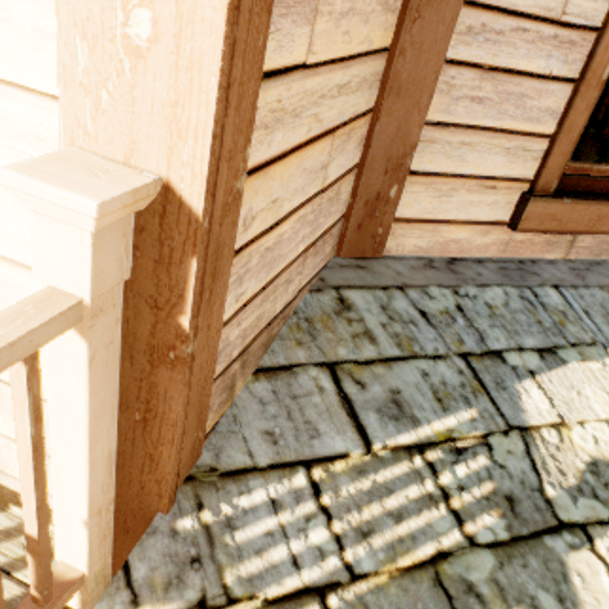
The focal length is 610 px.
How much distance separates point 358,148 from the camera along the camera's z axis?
6.57 feet

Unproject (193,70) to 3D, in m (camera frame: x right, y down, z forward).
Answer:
(-0.16, -0.31, 0.90)

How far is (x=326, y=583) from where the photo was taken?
4.25 feet

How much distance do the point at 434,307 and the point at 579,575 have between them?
983 mm

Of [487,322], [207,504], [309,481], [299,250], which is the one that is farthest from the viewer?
[487,322]

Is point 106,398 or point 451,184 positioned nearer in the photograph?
point 106,398

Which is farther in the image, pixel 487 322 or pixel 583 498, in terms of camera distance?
pixel 487 322

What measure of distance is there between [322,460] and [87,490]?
632 mm

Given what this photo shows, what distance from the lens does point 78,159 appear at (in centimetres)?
96

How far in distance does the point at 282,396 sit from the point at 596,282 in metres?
1.67

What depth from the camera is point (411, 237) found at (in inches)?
91.8

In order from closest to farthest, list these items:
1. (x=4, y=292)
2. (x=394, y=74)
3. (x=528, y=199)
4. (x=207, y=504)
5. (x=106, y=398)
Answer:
(x=106, y=398), (x=4, y=292), (x=207, y=504), (x=394, y=74), (x=528, y=199)

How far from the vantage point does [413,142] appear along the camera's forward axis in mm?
2084

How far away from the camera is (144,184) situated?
0.93 meters

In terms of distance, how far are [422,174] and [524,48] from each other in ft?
1.52

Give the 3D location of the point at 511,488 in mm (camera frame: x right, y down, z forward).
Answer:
(582, 529, 1692)

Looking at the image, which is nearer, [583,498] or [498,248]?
[583,498]

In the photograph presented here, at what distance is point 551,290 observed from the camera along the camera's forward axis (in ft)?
8.29

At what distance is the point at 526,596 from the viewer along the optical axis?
145 cm

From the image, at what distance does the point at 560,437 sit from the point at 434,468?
20.2 inches

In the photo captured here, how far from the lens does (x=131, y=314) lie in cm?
110

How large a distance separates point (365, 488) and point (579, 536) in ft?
2.09

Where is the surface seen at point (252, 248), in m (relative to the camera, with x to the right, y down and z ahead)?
(-0.12, -0.11, 1.37)
